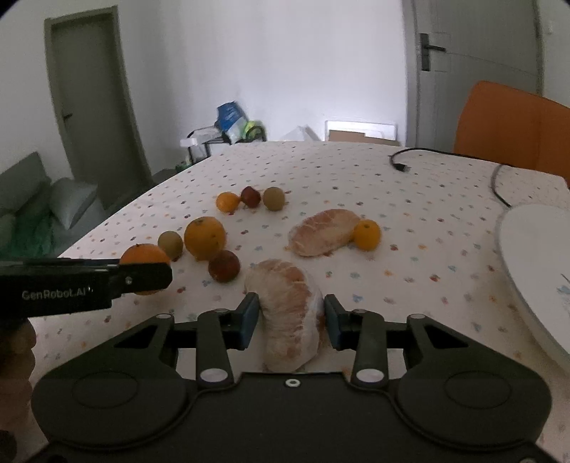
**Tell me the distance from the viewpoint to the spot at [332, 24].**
126.0 centimetres.

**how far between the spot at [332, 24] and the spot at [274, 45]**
42.9 centimetres.

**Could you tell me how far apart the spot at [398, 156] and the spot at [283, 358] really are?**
39.3 centimetres.

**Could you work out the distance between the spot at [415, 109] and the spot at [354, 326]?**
165.3 centimetres.

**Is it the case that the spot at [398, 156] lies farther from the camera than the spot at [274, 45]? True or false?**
False.

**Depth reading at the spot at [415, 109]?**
135.9 centimetres.

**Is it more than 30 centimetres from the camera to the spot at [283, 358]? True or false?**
False.

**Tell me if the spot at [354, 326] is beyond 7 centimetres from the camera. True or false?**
True.

